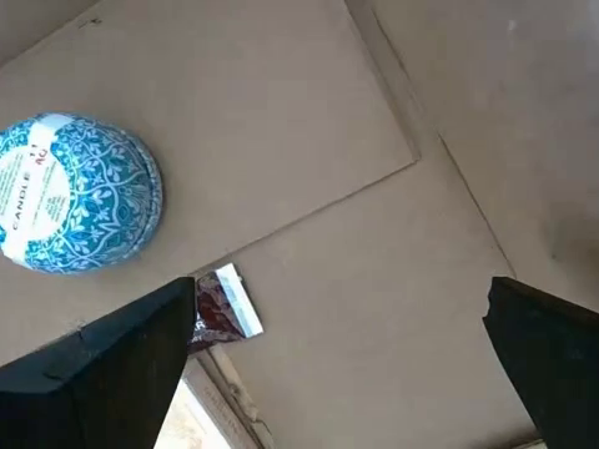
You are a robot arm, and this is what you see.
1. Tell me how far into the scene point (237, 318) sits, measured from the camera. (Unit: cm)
17.8 cm
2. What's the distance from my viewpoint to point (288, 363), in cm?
17.5 cm
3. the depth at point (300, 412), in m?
0.176 m
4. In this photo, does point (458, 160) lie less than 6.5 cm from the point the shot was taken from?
nope
